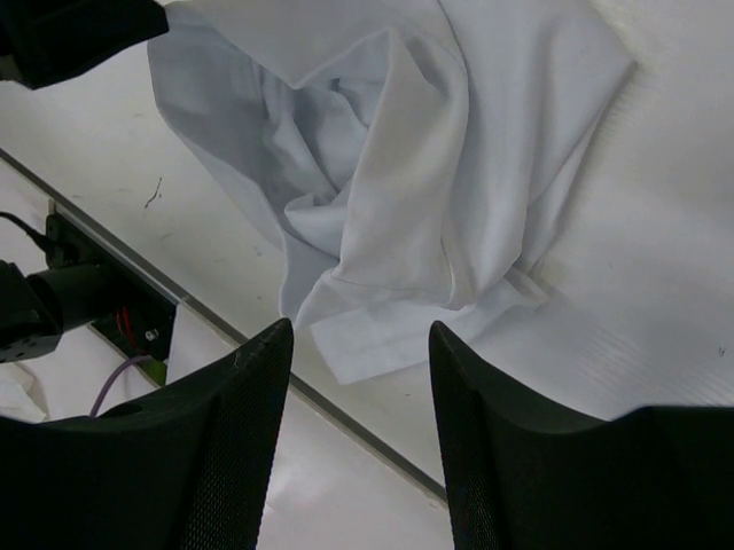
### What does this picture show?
A crumpled piece of pale grey or white fabric lies on a white surface in front of two black gripper fingers, with some black equipment and cables at the left.

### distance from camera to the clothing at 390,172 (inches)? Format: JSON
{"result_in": 7.6}

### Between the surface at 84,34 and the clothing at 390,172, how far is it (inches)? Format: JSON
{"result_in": 5.8}

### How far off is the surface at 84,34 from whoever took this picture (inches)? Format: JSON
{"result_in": 7.7}

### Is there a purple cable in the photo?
Yes, a purple cable is visible near the left side.

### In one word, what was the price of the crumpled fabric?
Unknown

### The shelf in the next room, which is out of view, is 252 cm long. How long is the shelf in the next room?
The shelf in the next room is 252 cm long.

